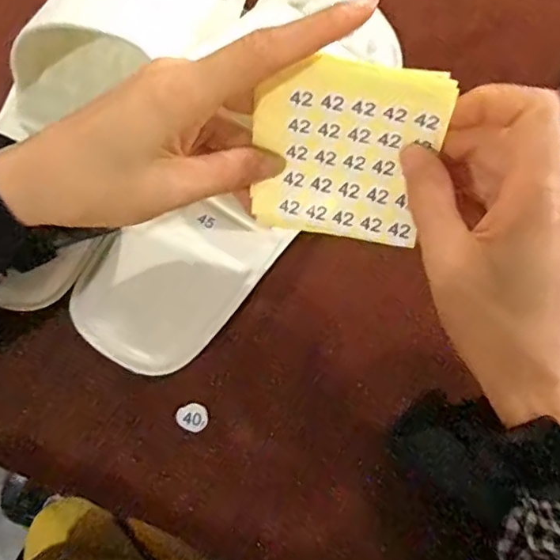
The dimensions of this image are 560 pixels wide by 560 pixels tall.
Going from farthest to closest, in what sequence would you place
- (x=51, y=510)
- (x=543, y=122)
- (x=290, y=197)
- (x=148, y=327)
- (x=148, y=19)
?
(x=51, y=510)
(x=148, y=19)
(x=148, y=327)
(x=290, y=197)
(x=543, y=122)

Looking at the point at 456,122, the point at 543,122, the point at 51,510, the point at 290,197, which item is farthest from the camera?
the point at 51,510

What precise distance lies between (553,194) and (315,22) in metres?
0.114

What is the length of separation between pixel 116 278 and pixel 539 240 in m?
0.222

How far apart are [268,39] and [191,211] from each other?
0.133 m

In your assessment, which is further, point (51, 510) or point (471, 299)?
point (51, 510)

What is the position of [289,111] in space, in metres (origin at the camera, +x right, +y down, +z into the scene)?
(0.005, -0.078, 0.258)

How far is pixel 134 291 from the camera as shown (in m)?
0.322

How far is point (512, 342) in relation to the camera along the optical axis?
228 mm

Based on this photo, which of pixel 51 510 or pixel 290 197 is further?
pixel 51 510

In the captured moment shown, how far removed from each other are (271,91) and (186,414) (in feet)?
0.592

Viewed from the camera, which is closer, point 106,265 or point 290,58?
point 290,58

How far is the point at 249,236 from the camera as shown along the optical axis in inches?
13.09

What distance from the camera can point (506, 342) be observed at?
229mm

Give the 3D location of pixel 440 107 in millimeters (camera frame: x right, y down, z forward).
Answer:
(68, -73, 237)

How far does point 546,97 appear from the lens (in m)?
0.218

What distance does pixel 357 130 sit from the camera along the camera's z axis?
0.257 meters

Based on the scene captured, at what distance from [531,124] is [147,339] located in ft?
0.718

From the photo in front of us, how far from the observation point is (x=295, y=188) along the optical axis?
280mm

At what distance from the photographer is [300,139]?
26.7cm

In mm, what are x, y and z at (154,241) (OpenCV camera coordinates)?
(-74, -23, 328)

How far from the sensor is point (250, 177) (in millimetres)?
268

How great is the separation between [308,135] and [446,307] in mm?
102
